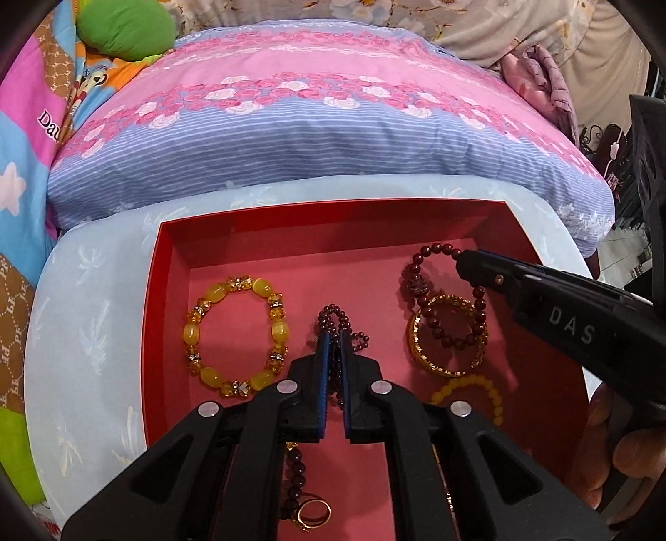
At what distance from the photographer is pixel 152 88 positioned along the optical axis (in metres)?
0.249

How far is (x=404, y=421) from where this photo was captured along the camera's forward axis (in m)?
0.061

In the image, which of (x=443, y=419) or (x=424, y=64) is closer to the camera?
(x=443, y=419)

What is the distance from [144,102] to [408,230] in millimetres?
375

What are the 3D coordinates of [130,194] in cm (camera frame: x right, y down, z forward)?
(-21.7, -8.2, 20.2)

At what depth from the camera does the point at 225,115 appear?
204mm

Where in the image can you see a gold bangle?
(448, 362)

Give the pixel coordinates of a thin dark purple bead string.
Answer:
(333, 318)

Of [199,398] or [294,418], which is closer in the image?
[294,418]

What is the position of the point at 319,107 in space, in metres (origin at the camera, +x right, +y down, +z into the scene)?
(-0.014, -0.170, 0.227)

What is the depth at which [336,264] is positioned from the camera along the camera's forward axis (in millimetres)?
172

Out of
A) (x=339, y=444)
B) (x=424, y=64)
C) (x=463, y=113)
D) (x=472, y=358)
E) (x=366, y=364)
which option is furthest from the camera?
(x=424, y=64)

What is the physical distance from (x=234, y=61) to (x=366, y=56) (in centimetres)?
26.7

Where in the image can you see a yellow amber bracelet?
(235,333)

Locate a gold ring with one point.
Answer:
(314, 512)

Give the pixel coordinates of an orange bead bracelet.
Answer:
(470,395)

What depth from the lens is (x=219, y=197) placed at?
196 mm

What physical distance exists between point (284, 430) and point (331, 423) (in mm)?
69

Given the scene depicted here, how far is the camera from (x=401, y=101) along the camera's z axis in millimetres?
267

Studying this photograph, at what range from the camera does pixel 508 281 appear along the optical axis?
10.3cm

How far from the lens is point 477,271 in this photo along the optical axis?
0.423ft

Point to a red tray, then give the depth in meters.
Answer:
(155,316), 0.102 meters

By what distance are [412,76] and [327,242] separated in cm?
40.4
